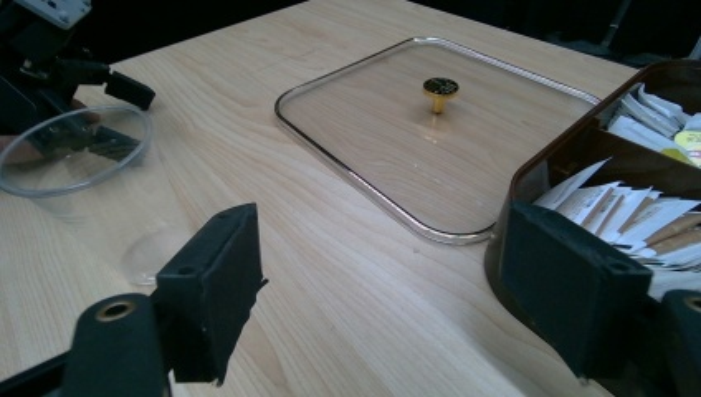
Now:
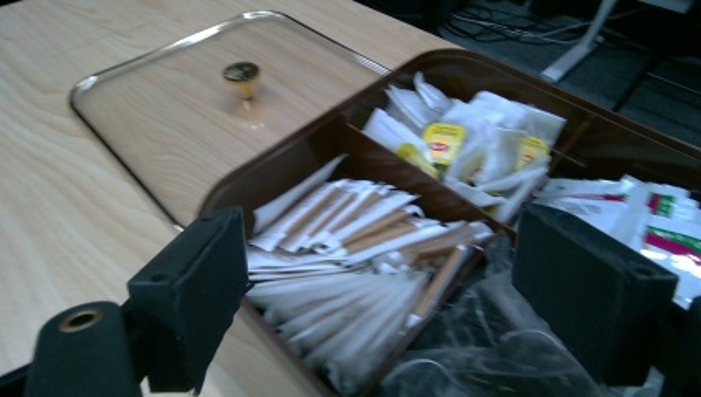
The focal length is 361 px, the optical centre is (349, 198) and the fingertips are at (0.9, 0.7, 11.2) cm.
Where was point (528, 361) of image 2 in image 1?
out of view
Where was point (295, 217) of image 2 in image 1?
[579, 216]
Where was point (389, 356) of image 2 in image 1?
out of view
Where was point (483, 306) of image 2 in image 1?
out of view
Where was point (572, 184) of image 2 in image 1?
out of view
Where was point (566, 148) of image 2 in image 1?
out of view
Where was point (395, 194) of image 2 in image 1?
[663, 200]
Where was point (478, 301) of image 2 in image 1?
out of view
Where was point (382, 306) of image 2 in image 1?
out of view
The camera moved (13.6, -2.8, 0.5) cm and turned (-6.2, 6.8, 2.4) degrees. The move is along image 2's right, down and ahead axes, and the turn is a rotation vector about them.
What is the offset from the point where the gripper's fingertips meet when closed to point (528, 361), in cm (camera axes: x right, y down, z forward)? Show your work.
Match in image 1: out of view, so can't triangulate
Depth ≈ 14.3 cm
Right of the camera = (x - centre x) * depth / focal length = (528 - 349) * 14.3 / 361 = 7.1 cm
Down from the camera = (y - centre y) * depth / focal length = (361 - 198) * 14.3 / 361 = 6.5 cm
From the fingertips = (right, down, depth) - fingertips = (7.1, 6.5, 14.3) - (0.9, 0.7, 11.2) = (6.2, 5.8, 3.1) cm
Between the fingers? no
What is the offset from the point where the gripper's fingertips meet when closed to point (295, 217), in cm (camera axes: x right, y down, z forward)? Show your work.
Match in image 1: (579, 216)
Lens distortion: small
Without the rotation = (579, 216) rotated by (6.2, -6.8, -2.4) degrees = (523, 169)
Disparity in x = 523 - 295 = 228 px
Pixels from centre = 523 - 349 = 174 px
Depth = (focal length * move right - pixels from centre * move ahead) / disparity = (361 * 13.6 - 174 * 0.5) / 228 = (4909.6 - 87) / 228 = 4822.6 / 228 = 21.2 cm
Right of the camera = (x - centre x) * depth / focal length = (295 - 349) * 21.2 / 361 = -3.2 cm
Down from the camera = (y - centre y) * depth / focal length = (217 - 198) * 21.2 / 361 = 1.1 cm
From the fingertips = (right, down, depth) - fingertips = (-3.2, 1.1, 21.2) - (0.9, 0.7, 11.2) = (-4.1, 0.4, 10.0) cm
Between the fingers? no
